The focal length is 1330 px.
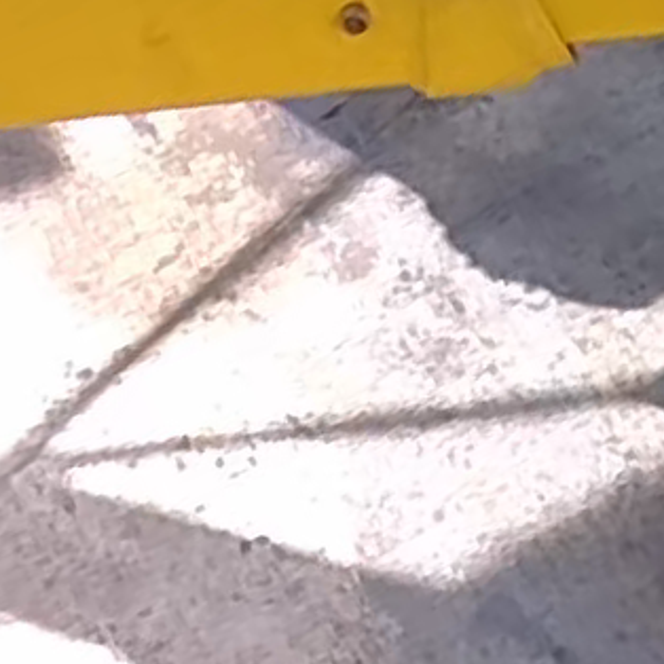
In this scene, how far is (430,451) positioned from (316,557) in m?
0.21

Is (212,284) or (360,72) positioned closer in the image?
(360,72)

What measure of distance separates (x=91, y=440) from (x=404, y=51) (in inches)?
51.20

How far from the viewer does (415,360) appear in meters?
1.87

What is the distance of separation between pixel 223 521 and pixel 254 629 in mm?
163

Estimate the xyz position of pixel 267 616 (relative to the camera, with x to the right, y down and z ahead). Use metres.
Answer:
(-0.080, 0.352, 1.651)

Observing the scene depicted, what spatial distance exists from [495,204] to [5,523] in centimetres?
86.7

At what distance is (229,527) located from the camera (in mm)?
1736

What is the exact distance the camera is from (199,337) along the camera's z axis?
6.323 feet

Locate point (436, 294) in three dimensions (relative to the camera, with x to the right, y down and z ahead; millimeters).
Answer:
(152, -54, 1928)

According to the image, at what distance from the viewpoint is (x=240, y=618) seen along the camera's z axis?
1651 mm

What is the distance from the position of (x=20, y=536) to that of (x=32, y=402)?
0.20 meters

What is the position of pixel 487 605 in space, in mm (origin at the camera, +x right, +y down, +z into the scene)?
(192, 339, 1654)

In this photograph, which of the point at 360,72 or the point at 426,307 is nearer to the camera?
the point at 360,72

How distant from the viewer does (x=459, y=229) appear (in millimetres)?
2029

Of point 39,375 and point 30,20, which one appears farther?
point 39,375

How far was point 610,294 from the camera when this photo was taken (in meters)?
1.93

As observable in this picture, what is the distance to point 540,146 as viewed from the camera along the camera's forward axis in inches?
82.78

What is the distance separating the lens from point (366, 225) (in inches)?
79.04

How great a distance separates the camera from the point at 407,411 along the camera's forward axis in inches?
71.66

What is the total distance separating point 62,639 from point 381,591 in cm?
40.3
